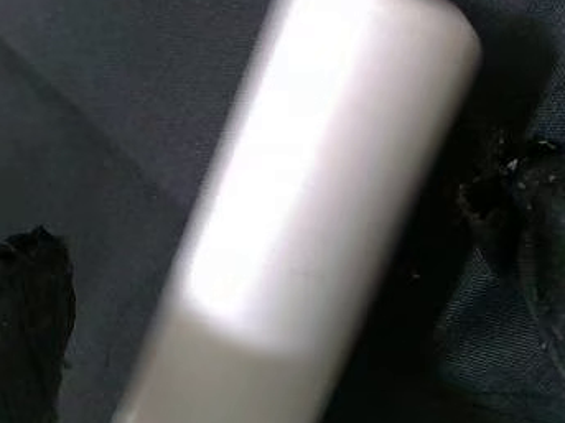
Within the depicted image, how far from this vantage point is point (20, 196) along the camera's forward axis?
0.16 m

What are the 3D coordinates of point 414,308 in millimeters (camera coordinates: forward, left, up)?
(115, -21, -16)

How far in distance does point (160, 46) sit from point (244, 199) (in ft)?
0.18

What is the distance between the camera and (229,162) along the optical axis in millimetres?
104

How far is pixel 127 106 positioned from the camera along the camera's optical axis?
0.470 feet

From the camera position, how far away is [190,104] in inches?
5.35

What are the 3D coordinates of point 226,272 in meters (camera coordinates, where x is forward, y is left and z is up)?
(0.100, 0.008, -0.009)

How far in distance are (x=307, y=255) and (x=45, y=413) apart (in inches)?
1.62

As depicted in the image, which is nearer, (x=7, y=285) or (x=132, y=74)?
(x=7, y=285)

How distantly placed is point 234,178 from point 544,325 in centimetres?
4.6

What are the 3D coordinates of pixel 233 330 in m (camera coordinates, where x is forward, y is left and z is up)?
(0.099, 0.007, -0.017)

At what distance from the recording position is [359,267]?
0.327 feet

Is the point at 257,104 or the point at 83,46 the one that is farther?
the point at 83,46

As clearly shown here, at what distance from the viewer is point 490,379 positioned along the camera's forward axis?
112 millimetres

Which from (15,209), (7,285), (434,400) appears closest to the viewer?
(7,285)

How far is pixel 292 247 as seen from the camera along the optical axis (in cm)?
9.7

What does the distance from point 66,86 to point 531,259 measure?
108mm

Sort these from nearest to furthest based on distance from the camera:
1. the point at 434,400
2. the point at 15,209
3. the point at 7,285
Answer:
the point at 7,285 < the point at 434,400 < the point at 15,209

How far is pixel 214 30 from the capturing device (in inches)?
5.19

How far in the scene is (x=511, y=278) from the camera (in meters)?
0.10

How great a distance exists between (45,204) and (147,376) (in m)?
0.07

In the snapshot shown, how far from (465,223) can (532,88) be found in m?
0.02

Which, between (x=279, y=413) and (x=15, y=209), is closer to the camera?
(x=279, y=413)
